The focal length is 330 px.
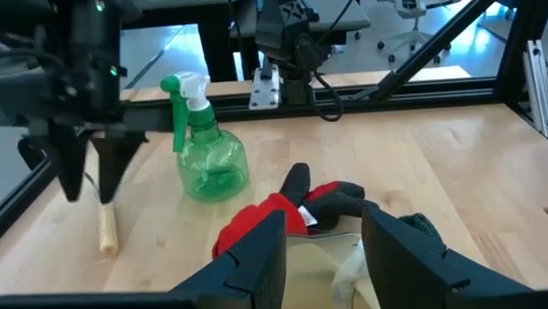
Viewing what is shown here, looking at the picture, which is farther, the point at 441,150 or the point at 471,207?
the point at 441,150

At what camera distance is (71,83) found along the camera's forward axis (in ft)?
0.958

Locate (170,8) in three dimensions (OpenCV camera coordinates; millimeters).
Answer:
(-249, -353, 815)

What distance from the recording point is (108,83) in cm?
31.6

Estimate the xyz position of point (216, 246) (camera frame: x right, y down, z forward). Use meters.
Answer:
(-0.054, 0.088, 0.315)

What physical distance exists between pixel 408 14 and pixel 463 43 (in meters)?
0.699

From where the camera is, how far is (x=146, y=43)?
3809mm

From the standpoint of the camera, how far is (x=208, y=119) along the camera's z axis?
1.282 ft

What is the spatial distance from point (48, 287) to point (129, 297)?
389 mm

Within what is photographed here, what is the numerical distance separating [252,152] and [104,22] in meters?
0.255

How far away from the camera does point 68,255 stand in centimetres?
37.1

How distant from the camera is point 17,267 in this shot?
14.37 inches

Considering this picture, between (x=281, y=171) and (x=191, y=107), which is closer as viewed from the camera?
(x=191, y=107)

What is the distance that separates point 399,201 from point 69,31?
0.384 m

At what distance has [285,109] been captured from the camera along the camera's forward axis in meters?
0.577

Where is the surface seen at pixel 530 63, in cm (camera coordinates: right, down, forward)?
(39.9, -14.1, 48.9)

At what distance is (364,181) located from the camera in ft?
1.388

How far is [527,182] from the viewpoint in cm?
38.9

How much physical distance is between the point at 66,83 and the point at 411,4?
3.204m

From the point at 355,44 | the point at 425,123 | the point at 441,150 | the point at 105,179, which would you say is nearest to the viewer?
the point at 105,179

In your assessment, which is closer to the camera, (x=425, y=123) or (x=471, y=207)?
(x=471, y=207)

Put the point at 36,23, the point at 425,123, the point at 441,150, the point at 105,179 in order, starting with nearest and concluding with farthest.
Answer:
the point at 36,23 < the point at 105,179 < the point at 441,150 < the point at 425,123

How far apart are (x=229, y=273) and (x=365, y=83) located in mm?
630
